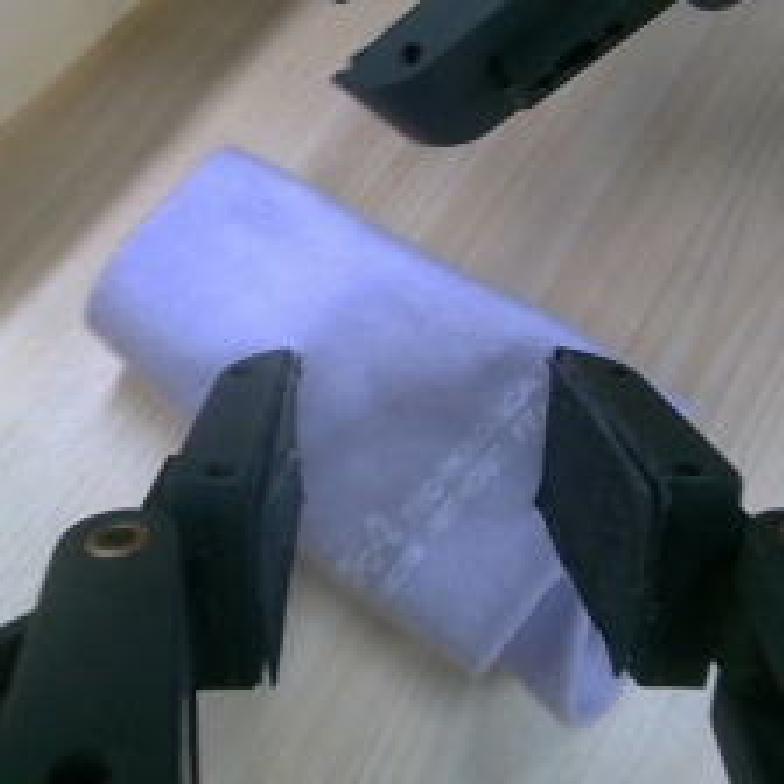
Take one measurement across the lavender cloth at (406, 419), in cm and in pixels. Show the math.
Physical size ≈ 4.4 cm
Edges: (309, 555), (498, 291)
Size in pixels = √((498 − 309)² + (555 − 291)²) = 325 px
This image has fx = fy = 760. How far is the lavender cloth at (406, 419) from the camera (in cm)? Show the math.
Depth = focal length × physical size ÷ size in pixels = 760 × 4.4 ÷ 325 = 10.3 cm
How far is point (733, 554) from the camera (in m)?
0.067
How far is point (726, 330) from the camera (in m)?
0.174
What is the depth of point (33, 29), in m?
0.134
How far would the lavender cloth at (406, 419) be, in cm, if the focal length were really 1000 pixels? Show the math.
Depth = focal length × physical size ÷ size in pixels = 1000 × 4.4 ÷ 325 = 13.5 cm
